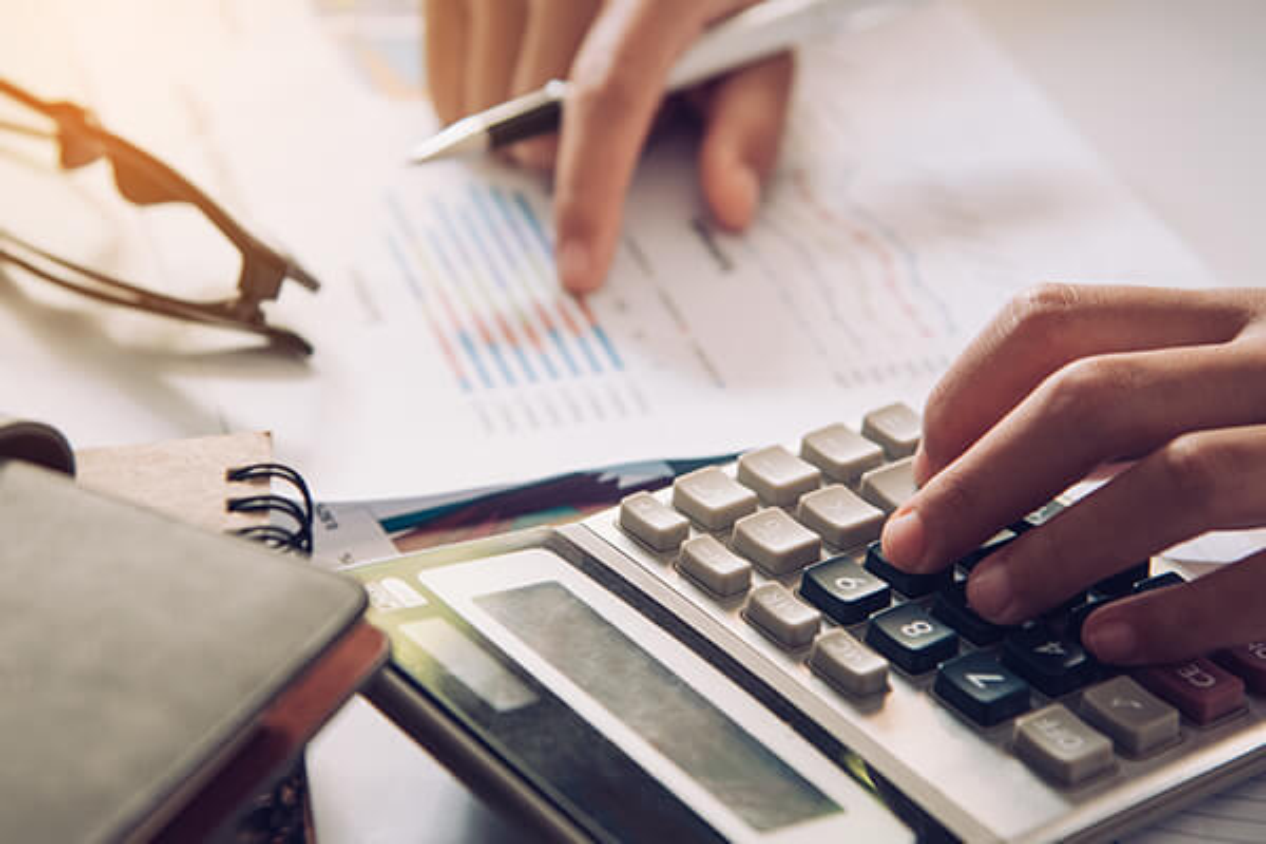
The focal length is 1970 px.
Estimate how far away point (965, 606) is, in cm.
30.1
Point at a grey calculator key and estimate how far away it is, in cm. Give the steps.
Location: (1129, 716)
Endpoints: (1083, 693), (1176, 737)
Span in the image = √((1176 - 1083)² + (737 - 693)²) = 103 px
Actual span ≈ 1.5 cm
Distance = focal length × actual span / span in the image = 1970 × 1.5 / 103 = 28.7 cm
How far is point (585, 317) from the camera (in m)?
0.421
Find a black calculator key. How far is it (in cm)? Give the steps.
Location: (982, 688)
Endpoints: (937, 672), (1028, 705)
Span in the image = √((1028 - 937)² + (705 - 672)²) = 97 px
Actual span ≈ 1.4 cm
Distance = focal length × actual span / span in the image = 1970 × 1.4 / 97 = 28.4 cm
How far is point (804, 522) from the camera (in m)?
0.323
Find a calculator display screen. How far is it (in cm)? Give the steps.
Location: (657, 705)
Endpoints: (501, 591), (809, 819)
Span in the image = √((809 - 501)² + (819 - 591)²) = 383 px
Actual span ≈ 5.5 cm
Distance = focal length × actual span / span in the image = 1970 × 5.5 / 383 = 28.3 cm
